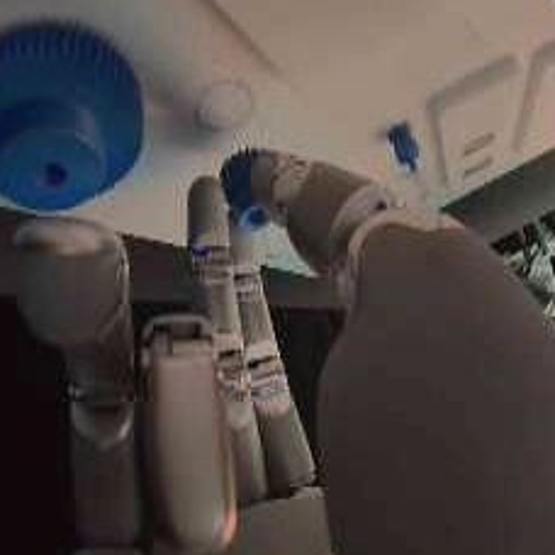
### How far is the point at [536, 256] from the blue gear near [47, 118]? Tell me briefly.
Close to 1.657m.

### Is the blue gear near [47, 118] nearer to the camera than the point at [536, 256], or the other way round? Tell me briefly.
the blue gear near [47, 118]

### I'd like the distance from the camera to the point at [254, 125]. Tell me briefly.
Maybe 0.135m.

